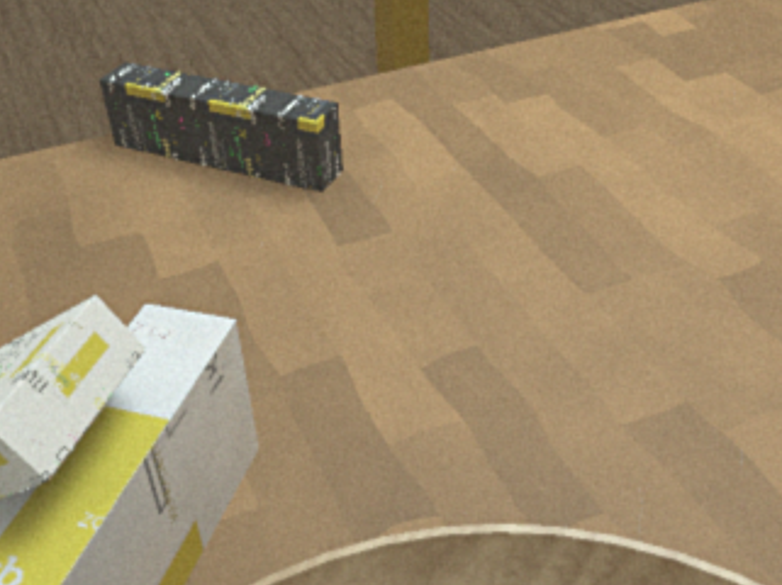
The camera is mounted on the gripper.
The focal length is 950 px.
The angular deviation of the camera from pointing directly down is 51 deg.
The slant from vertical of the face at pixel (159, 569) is 0 deg.
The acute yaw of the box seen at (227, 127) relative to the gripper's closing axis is 23 deg.
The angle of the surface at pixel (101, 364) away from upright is 35 deg.
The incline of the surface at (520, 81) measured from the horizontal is 0 deg.
